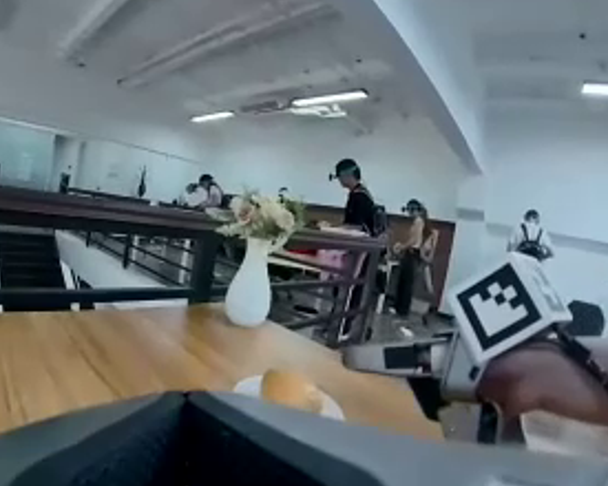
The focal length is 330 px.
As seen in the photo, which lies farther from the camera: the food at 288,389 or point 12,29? point 12,29
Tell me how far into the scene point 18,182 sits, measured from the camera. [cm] 424.0 cm
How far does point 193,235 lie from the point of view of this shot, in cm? 88.5 cm
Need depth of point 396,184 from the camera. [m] 5.254 m
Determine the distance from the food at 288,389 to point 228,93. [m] 6.155 m
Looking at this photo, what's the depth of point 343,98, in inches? 177.7 in
